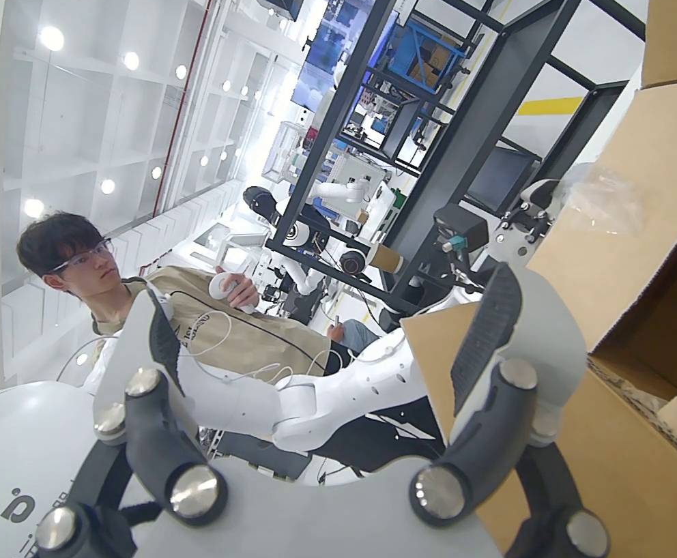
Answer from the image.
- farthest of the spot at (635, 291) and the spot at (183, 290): the spot at (183, 290)
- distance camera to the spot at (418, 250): 0.804 m
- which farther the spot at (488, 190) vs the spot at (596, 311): the spot at (488, 190)
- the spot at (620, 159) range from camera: 0.280 m
